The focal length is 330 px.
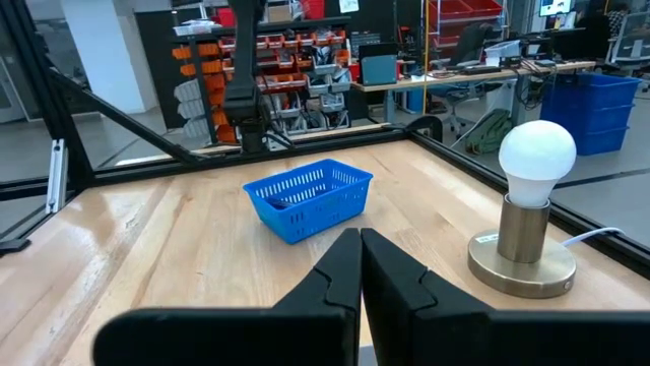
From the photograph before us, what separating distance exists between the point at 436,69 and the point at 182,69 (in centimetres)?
200.1

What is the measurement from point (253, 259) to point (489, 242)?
0.876 ft

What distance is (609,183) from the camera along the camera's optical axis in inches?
83.20

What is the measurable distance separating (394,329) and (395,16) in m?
3.914

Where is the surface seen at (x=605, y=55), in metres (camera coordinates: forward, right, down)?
(3.520, 2.997, -1.392)

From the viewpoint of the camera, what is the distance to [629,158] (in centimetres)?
244.2

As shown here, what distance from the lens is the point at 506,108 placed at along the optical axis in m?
2.758

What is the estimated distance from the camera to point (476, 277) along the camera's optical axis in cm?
33.1

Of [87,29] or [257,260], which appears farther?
[87,29]

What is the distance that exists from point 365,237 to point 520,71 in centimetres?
268.1

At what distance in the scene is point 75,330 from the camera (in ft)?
1.026

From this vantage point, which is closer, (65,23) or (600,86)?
(600,86)

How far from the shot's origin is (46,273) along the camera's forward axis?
40.5cm

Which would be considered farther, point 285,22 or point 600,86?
point 600,86

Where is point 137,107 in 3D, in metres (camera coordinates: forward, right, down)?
(4.416, -2.550, -1.046)

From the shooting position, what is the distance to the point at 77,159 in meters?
0.651

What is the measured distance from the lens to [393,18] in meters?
3.502

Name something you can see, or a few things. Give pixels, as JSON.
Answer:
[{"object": "blue basket", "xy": [308, 198]}]
